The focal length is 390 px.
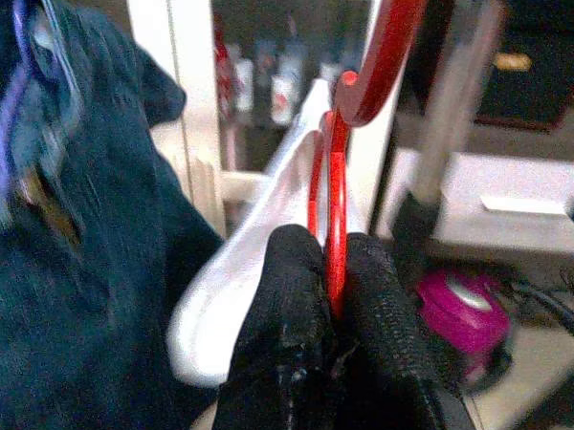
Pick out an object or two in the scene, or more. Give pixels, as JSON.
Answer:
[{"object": "red hanger", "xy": [344, 128]}]

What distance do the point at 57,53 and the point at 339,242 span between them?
180mm

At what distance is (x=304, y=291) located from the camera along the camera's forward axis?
0.066 meters

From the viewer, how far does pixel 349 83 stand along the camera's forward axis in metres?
0.072

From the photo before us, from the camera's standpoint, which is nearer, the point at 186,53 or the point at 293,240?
the point at 293,240

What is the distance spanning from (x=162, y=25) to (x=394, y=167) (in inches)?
18.97

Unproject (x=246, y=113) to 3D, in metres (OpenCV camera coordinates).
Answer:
(-0.079, -0.199, 0.753)

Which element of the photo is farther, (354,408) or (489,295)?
(489,295)

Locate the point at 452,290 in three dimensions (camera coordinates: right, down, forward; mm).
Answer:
(389, 177, 910)

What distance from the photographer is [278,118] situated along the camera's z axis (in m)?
0.768

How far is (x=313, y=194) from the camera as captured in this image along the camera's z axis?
4.89 inches

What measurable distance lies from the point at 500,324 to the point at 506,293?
11.9 cm

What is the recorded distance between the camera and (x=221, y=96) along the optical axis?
2.383 feet

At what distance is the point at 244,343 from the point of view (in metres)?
0.062

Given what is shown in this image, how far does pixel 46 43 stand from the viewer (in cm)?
18.3

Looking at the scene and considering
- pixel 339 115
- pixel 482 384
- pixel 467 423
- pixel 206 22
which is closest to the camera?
pixel 467 423

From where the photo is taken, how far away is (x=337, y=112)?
2.93 inches
